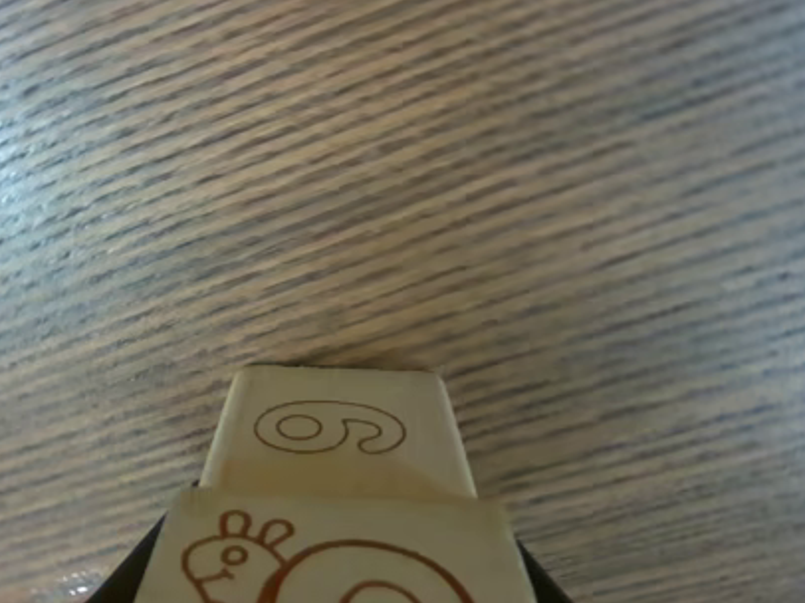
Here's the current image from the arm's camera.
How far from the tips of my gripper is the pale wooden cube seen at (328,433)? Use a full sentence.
From the end effector fingertips to the pale wooden cube seen at (328,433) it is 0.9 in.
